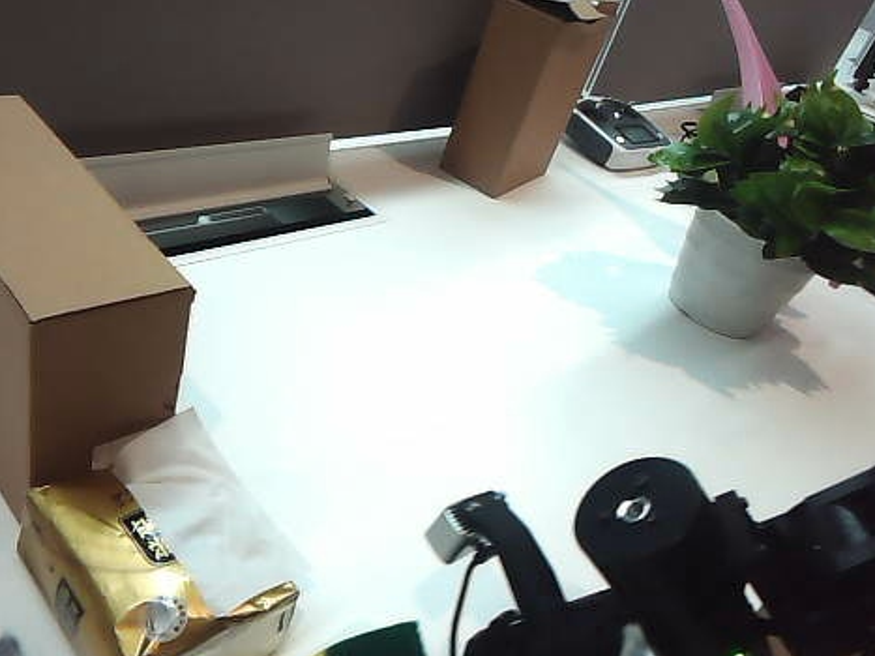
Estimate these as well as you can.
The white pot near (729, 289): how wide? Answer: Around 4.9 in, I'd say.
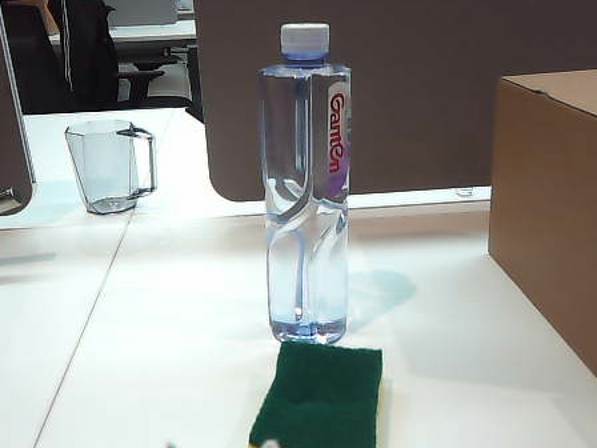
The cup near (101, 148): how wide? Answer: Around 3.8 in, I'd say.
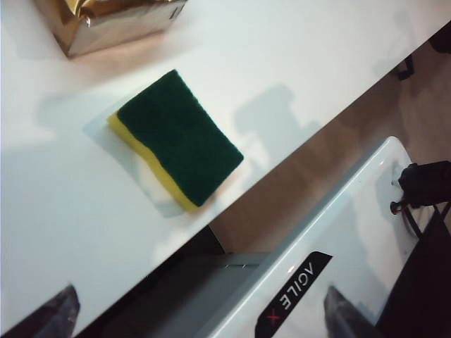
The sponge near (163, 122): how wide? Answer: Around 2.7 in, I'd say.
